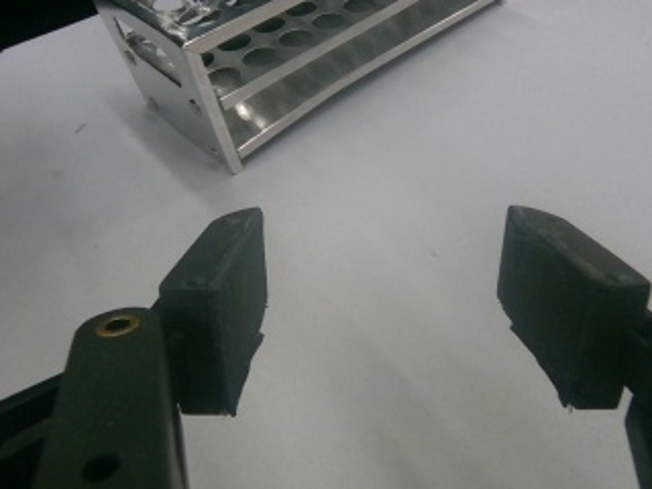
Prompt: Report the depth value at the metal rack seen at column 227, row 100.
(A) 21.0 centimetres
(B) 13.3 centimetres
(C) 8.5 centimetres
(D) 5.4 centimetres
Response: (A)

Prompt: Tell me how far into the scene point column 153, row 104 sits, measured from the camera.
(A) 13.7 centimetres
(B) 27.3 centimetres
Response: (B)

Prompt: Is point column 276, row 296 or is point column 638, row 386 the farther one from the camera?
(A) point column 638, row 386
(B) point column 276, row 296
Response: (B)

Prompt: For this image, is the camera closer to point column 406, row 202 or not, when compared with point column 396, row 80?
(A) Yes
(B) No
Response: (A)

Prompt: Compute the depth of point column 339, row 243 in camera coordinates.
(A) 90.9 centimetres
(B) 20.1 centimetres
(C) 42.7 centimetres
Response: (B)

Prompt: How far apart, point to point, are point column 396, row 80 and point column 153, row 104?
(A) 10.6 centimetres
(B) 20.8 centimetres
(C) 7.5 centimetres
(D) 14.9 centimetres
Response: (D)

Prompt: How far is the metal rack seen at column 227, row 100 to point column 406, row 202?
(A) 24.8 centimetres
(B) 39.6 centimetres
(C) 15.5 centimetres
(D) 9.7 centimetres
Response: (D)

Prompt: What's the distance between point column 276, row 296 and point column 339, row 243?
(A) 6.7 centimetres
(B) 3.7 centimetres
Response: (B)

